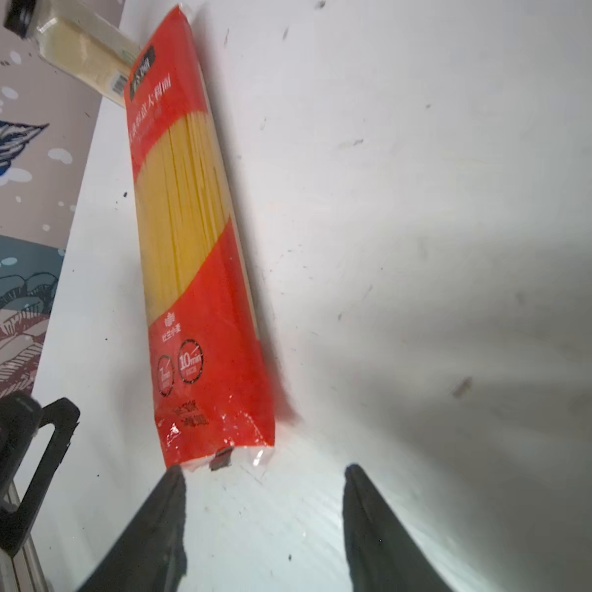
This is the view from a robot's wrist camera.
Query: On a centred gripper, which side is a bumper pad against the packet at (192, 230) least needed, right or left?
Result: Right.
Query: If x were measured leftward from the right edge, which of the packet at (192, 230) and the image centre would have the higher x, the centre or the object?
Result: The object.
